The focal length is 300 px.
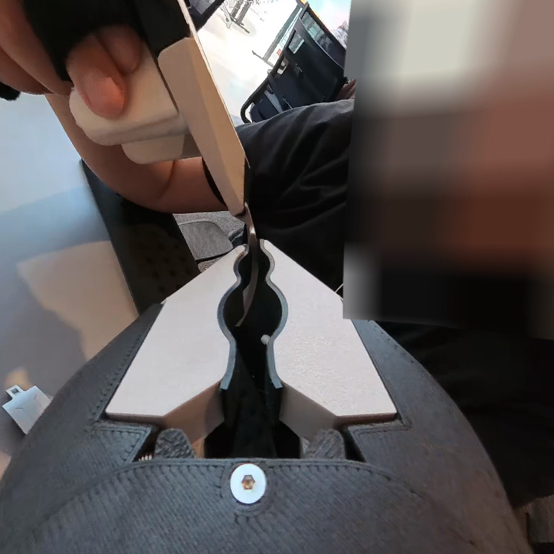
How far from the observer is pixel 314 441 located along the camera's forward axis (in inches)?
2.38

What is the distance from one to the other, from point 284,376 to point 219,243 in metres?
0.609

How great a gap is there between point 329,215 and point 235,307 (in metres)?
0.251

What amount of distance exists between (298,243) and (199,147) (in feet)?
0.787

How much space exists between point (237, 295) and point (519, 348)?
263 millimetres

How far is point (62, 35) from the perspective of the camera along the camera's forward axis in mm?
98

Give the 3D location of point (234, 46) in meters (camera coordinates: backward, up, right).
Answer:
(-3.922, 3.057, -0.578)

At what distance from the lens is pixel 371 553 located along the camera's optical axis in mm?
44

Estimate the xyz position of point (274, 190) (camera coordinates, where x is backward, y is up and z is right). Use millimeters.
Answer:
(-357, 102, -5)

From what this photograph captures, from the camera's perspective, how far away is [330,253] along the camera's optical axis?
0.341m

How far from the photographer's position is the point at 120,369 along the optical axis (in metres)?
0.072

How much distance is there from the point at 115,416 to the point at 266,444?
313mm

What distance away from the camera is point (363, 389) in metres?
0.071

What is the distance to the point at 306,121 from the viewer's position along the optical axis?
0.339 meters

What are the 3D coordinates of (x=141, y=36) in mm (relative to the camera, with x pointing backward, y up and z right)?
(-109, 90, -51)

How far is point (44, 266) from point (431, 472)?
14.21 inches

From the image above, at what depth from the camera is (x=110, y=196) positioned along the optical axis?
0.380 m

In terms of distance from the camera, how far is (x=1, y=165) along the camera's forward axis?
32.0 cm
